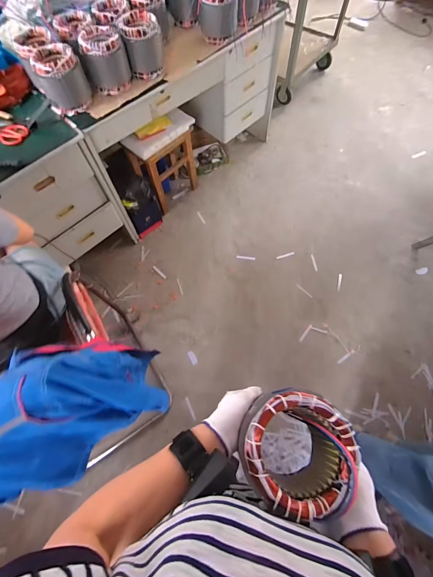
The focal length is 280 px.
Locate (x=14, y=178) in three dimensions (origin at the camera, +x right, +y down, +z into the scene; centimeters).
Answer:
(-73.9, -40.2, 101.4)

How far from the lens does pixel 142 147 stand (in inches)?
56.47

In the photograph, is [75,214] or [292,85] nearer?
[75,214]

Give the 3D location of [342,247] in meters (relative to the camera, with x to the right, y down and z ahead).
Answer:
(0.784, -0.252, 1.760)

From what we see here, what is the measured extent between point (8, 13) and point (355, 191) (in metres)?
2.134

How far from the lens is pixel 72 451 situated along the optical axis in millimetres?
785

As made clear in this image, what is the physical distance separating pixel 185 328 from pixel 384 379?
105.4 cm

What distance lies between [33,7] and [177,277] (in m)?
1.319

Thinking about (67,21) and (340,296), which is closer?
(67,21)

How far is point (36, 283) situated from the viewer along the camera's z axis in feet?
2.748

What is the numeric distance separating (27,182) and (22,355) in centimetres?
77.0

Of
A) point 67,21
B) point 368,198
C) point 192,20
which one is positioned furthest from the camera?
point 368,198

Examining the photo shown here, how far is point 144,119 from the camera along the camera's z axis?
1297 millimetres

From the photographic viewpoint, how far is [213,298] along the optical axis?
159.6 centimetres

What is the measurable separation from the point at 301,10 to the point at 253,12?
737 mm

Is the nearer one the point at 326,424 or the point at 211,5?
the point at 326,424

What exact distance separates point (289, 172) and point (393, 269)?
0.948 metres

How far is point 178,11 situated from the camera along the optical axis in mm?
1309

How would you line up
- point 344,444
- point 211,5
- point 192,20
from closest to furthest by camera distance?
point 344,444, point 211,5, point 192,20

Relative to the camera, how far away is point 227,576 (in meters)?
0.220

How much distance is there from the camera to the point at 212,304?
158.3 cm

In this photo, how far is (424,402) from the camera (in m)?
1.413

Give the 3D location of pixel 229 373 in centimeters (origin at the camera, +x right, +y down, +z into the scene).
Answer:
(6.4, 43.7, 144.2)
